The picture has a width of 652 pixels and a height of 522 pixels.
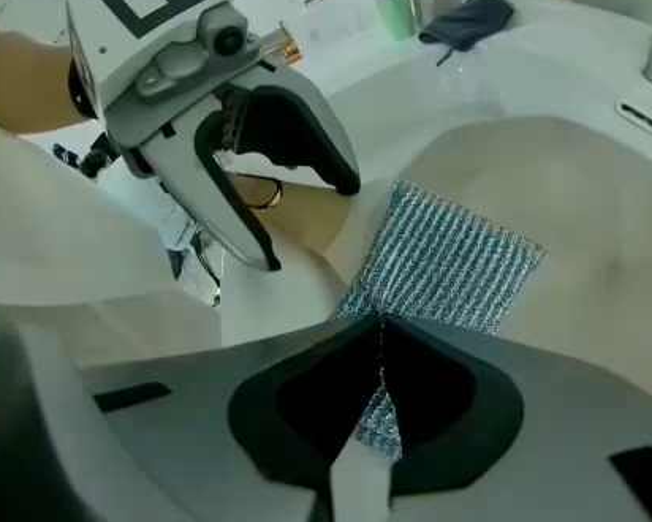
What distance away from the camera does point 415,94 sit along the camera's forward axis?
297 mm

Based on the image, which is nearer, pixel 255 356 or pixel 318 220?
pixel 255 356

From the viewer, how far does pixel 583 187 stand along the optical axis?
14.7cm

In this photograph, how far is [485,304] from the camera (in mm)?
110

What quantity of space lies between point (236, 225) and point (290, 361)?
0.246ft

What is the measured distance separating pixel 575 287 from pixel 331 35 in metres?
1.531

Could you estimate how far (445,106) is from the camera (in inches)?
11.90

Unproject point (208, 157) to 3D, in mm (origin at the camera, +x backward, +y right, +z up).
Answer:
(-114, -63, 50)

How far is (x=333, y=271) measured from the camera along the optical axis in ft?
0.530

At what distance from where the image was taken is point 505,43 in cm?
17.1

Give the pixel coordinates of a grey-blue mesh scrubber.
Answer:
(458, 253)

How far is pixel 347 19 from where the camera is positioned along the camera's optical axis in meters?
0.912

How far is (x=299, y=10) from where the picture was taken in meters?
0.857

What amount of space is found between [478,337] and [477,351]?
0.039 feet

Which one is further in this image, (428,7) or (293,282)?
(428,7)

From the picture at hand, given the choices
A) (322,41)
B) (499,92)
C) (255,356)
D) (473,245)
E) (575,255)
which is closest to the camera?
(255,356)

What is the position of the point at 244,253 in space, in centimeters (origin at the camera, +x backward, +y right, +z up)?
(-12.7, -4.2, 0.3)

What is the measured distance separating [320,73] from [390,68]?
0.457ft
